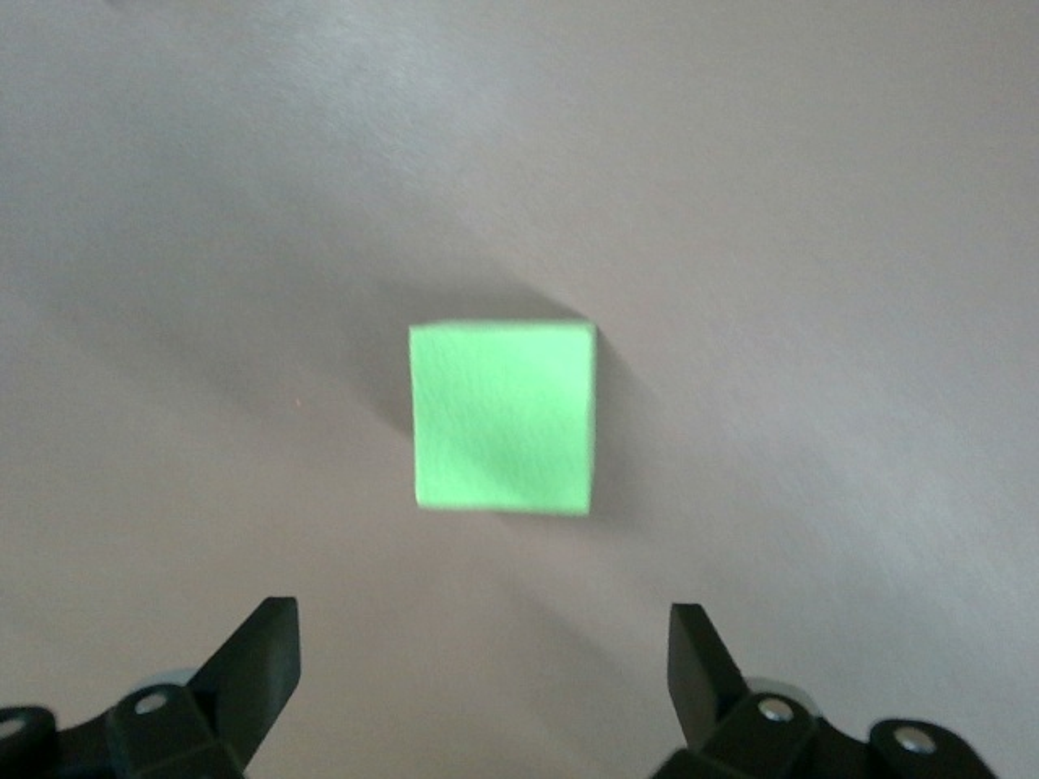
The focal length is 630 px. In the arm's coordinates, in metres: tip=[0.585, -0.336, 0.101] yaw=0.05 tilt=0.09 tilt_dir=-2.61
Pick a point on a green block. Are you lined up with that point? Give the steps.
Green block: at (504, 390)
Going straight down, the gripper lands at: (520, 508)
Gap right in the image: about 0.002 m
Gap up in the image: about 0.058 m
Image right, in the arm's axes = (cos(yaw), sin(yaw)) = (cos(0.05), sin(0.05)) = (0.999, 0.050)
Image up, in the arm's axes = (-sin(yaw), cos(yaw)) = (-0.050, 0.999)
Move = gap right * image right + gap up * image up = 0.002 * (0.999, 0.050) + 0.058 * (-0.050, 0.999) = (-0.001, 0.058) m
Goal = tip + move = (0.585, -0.336) + (-0.001, 0.058) = (0.584, -0.278) m
Length of the move = sqrt((-0.001)^2 + 0.058^2) = 0.058 m
Lined up (within 0.02 m)? 0.058 >= 0.02, so no
